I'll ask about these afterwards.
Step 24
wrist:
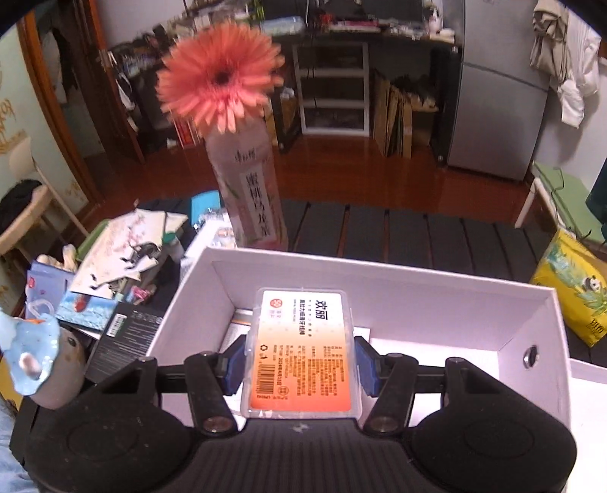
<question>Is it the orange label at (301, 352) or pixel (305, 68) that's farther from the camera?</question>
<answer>pixel (305, 68)</answer>
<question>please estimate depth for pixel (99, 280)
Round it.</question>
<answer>about 31 centimetres</answer>
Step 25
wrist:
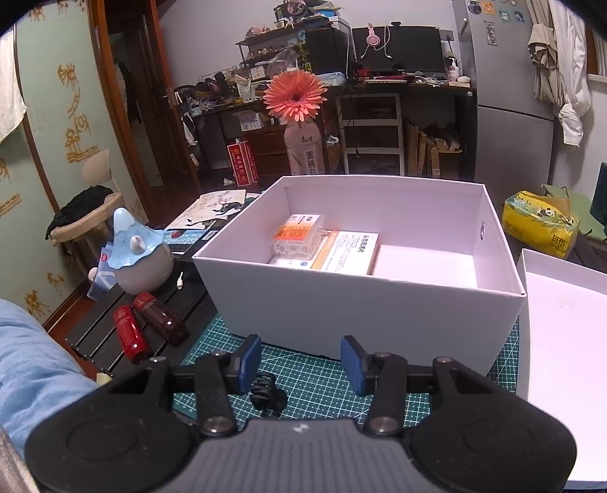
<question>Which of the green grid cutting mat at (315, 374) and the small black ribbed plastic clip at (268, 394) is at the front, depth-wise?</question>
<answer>the small black ribbed plastic clip</answer>
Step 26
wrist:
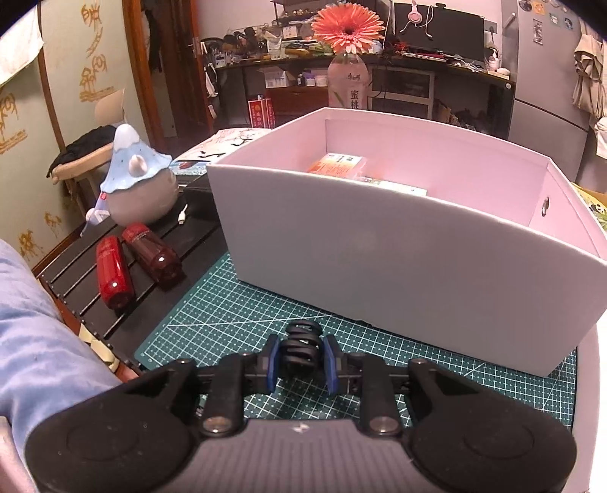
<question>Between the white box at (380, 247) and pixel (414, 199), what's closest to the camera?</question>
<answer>pixel (414, 199)</answer>
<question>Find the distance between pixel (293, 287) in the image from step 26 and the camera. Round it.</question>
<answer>about 22 centimetres</answer>
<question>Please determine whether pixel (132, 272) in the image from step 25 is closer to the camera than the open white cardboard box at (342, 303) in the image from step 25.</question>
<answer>no</answer>
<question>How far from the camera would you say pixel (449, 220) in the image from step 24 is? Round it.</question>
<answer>about 38 centimetres</answer>
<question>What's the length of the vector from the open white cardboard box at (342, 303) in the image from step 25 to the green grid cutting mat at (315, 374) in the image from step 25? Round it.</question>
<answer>about 9 centimetres</answer>
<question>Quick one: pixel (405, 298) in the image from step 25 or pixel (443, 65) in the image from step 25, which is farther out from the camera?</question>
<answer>pixel (443, 65) in the image from step 25</answer>
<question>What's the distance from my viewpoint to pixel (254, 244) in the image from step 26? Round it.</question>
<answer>about 21 centimetres</answer>
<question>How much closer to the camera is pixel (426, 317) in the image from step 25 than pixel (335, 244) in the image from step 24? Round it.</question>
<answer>18 centimetres</answer>
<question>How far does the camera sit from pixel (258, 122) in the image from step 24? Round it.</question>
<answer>about 23 centimetres</answer>
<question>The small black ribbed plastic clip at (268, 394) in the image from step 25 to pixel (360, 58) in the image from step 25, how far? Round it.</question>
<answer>about 208 centimetres</answer>
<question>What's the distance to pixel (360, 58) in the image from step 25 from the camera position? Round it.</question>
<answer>about 149 centimetres</answer>
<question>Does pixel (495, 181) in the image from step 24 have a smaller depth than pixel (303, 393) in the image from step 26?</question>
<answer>no</answer>
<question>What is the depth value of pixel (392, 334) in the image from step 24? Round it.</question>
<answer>about 25 centimetres</answer>
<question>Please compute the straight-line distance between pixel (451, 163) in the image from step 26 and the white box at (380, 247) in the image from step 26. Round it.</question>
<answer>about 21 centimetres</answer>
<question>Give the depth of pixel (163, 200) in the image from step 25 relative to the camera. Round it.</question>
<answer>about 251 centimetres</answer>
